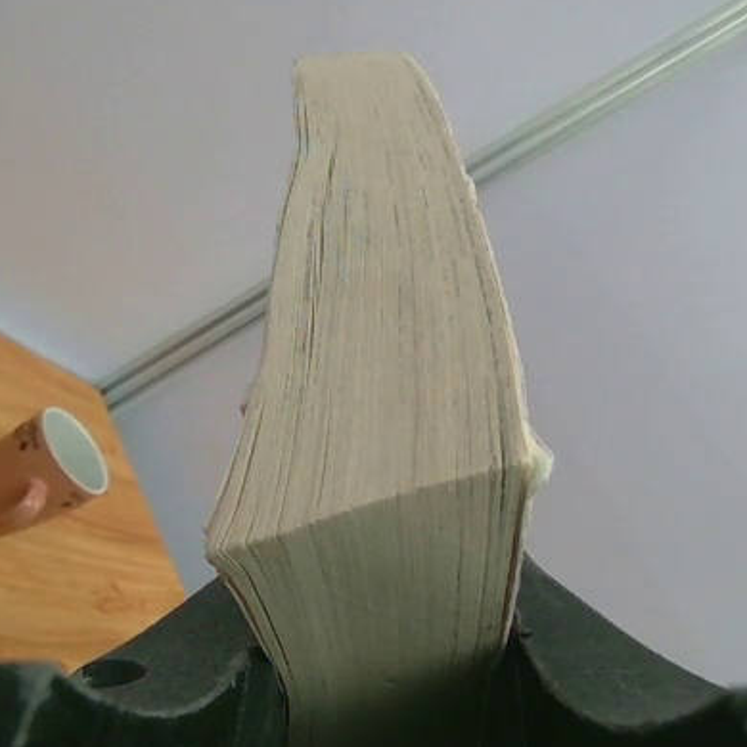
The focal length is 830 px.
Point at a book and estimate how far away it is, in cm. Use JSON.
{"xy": [391, 460], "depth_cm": 7.5}
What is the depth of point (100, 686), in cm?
6.8
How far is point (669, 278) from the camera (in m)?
0.890
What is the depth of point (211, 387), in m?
0.972
